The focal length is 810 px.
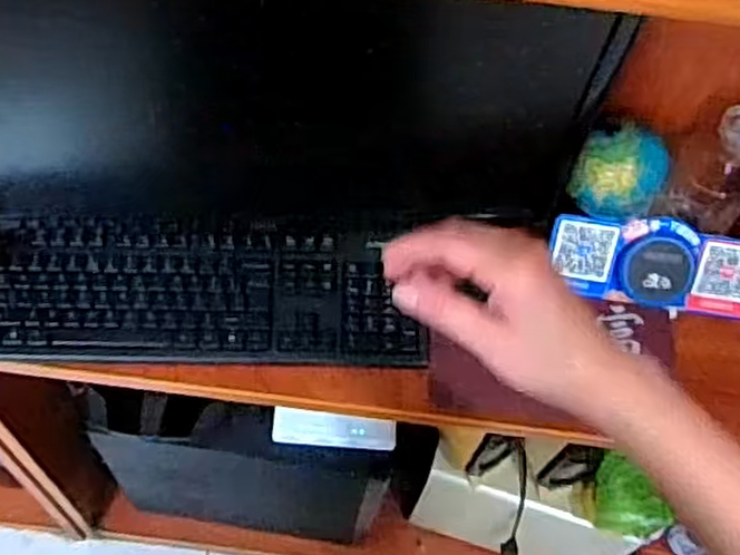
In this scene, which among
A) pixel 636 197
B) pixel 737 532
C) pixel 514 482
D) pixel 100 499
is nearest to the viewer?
pixel 737 532

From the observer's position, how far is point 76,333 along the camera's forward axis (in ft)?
2.544

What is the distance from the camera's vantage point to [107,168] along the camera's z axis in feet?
2.684

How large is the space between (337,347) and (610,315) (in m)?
0.286

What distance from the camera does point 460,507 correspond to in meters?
1.309

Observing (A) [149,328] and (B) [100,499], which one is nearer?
(A) [149,328]

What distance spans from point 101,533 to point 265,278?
749 millimetres

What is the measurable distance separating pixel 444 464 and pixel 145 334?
0.536 m

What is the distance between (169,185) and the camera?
2.696ft

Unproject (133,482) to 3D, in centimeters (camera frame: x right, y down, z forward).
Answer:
(-35.6, 30.8, 121.2)

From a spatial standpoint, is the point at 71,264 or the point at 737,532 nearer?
the point at 737,532

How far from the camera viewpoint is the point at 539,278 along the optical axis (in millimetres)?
386

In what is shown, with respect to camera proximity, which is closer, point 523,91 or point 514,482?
point 523,91

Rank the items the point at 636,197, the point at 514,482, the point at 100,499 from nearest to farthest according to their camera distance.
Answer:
1. the point at 636,197
2. the point at 514,482
3. the point at 100,499

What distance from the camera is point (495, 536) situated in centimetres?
131.1

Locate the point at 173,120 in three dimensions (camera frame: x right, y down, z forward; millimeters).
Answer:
(-202, -161, 829)

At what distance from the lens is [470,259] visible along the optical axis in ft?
1.294

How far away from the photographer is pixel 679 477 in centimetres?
39.3

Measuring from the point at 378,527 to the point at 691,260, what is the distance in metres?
0.742

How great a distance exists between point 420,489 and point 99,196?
2.420ft

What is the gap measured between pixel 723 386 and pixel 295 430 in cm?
50.7

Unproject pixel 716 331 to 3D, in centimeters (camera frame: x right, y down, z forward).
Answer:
(39.7, 6.2, 94.6)

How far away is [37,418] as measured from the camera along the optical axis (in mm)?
1249
